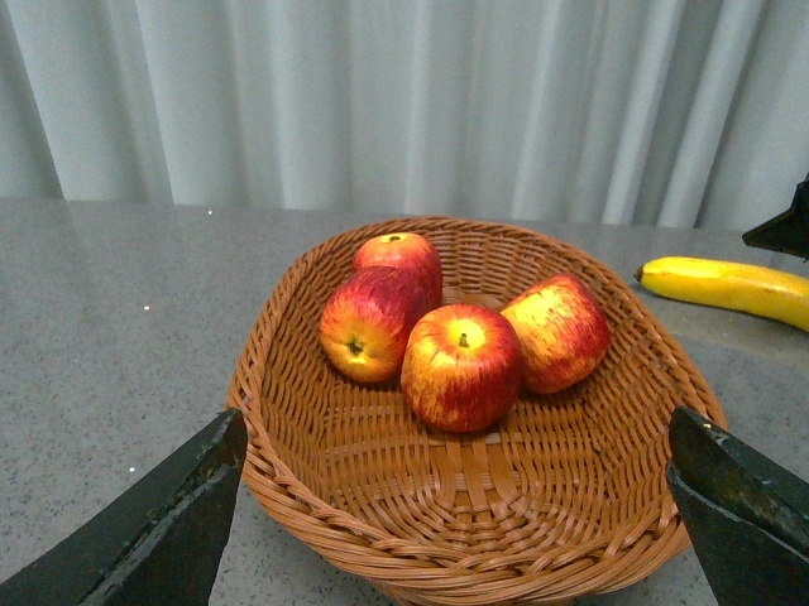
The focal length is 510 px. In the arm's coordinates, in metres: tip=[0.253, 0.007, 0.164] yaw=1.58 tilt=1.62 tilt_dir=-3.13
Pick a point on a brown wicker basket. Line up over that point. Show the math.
Brown wicker basket: at (304, 504)
Going straight down, the gripper lands: below the image
Error right in the image: about -0.043 m
Error up in the image: about 0.048 m
Image right, in the arm's axes = (cos(yaw), sin(yaw)) = (cos(1.58), sin(1.58)) = (-0.009, 1.000)
Image up, in the arm's axes = (-sin(yaw), cos(yaw)) = (-1.000, -0.009)
Move = error right * image right + error up * image up = -0.043 * (-0.009, 1.000) + 0.048 * (-1.000, -0.009) = (-0.048, -0.043) m
Target = tip + move = (0.253, 0.007) + (-0.048, -0.043) = (0.205, -0.036) m
Length of the move = sqrt((-0.048)^2 + (-0.043)^2) = 0.064 m
Lined up before the move (within 0.02 m)? 0.064 >= 0.02, so no
